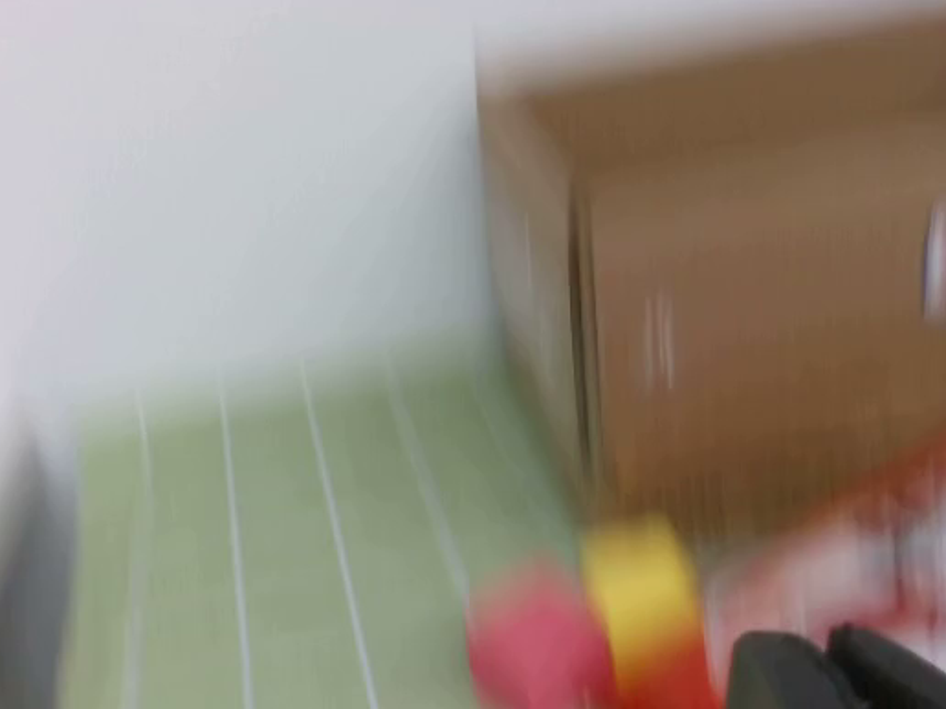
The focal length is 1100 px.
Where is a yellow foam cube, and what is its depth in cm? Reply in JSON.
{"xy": [635, 565], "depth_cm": 43.0}
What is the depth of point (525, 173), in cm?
47.0
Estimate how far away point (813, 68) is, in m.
0.569
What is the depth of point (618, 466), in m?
0.440
